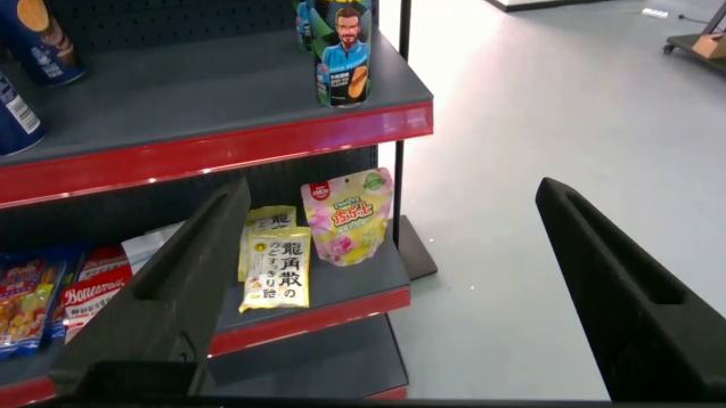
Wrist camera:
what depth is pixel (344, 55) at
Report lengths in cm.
40.9cm

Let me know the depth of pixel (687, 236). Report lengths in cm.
158.3cm

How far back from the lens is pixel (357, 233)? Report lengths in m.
0.764m

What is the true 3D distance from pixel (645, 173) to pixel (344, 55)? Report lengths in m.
2.017m

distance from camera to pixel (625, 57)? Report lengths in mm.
2656mm

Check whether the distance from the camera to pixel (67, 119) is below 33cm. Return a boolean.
false

